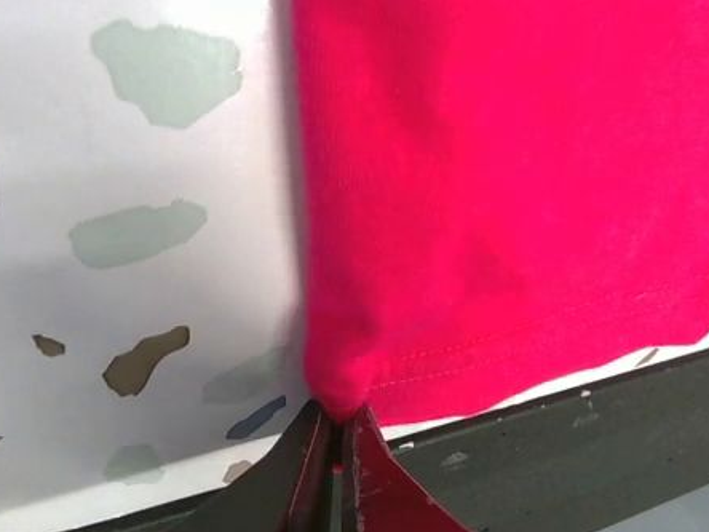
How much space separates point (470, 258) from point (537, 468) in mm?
121

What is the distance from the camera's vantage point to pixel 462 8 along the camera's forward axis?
0.094m

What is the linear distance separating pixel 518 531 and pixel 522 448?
2.44 inches

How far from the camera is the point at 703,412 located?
249 millimetres

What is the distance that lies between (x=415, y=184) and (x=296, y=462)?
2.03 inches

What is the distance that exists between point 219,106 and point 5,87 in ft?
0.090

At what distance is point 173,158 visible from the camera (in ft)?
0.313

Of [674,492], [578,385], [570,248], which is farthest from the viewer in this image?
[674,492]

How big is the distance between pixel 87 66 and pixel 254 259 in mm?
42

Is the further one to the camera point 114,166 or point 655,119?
point 655,119

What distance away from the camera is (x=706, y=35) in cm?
11.7

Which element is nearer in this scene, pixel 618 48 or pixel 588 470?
pixel 618 48

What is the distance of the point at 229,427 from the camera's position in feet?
0.454

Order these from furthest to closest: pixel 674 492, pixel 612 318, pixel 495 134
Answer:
pixel 674 492 → pixel 612 318 → pixel 495 134

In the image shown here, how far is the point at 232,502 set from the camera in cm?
8.4

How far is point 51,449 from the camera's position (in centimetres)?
12.1

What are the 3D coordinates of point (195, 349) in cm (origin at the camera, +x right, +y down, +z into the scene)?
(-3.1, 1.6, 12.0)

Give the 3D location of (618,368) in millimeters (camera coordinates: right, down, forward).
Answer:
(86, 33, 198)

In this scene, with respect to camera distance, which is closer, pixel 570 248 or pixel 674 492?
pixel 570 248

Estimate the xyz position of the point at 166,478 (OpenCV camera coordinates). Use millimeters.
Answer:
(-43, 49, 140)

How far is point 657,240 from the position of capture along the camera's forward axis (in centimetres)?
14.9

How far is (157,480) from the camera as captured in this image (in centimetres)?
13.9

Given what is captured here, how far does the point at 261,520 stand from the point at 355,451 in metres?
0.031
